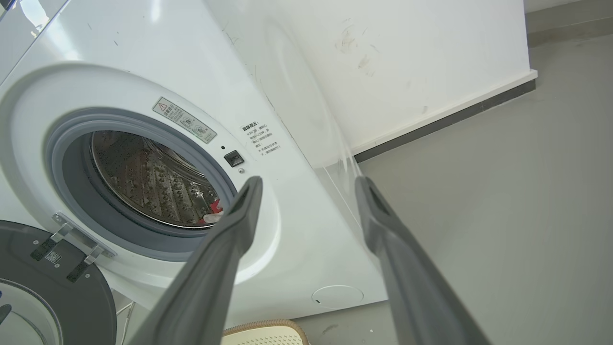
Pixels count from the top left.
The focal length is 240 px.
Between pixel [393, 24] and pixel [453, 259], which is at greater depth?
Pixel [393, 24]
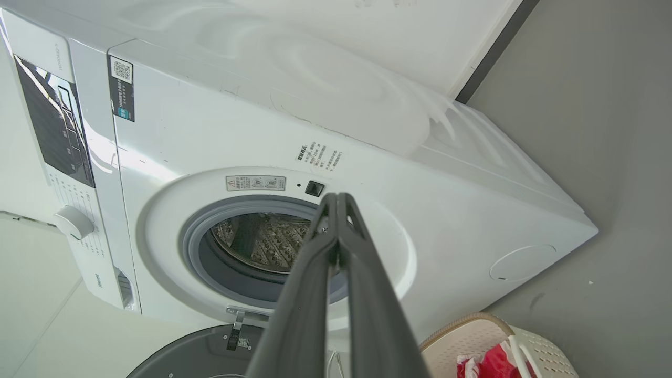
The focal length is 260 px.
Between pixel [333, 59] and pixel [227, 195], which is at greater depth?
Pixel [333, 59]
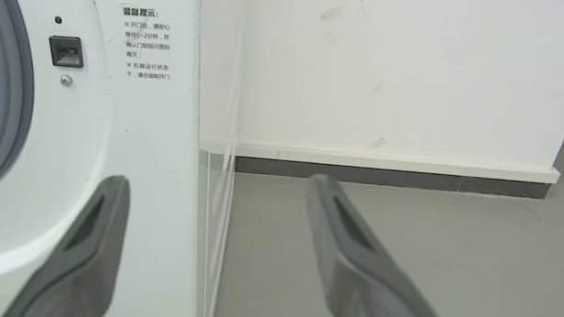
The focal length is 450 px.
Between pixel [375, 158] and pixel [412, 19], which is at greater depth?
Pixel [375, 158]
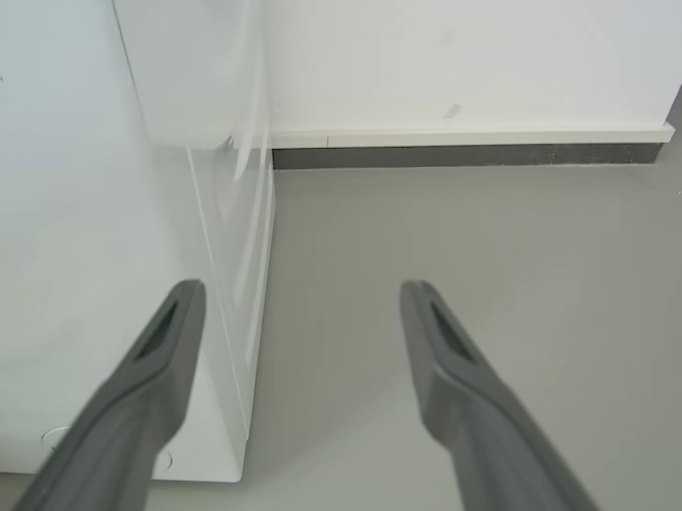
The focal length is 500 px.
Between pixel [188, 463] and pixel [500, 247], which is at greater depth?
Pixel [500, 247]
